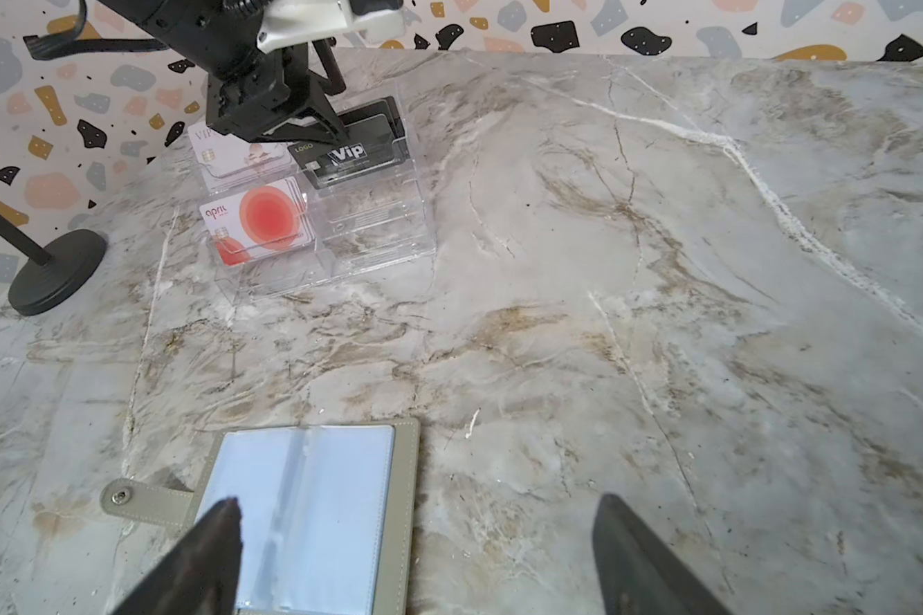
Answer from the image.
[request] What would a ruler say the white-pinkish card @ x=254, y=221 is, lengthwise, in mm?
[reply] roughly 91 mm
[request] At what distance from the camera does the white-pinkish card @ x=254, y=221 appear, in mm?
[reply] roughly 408 mm
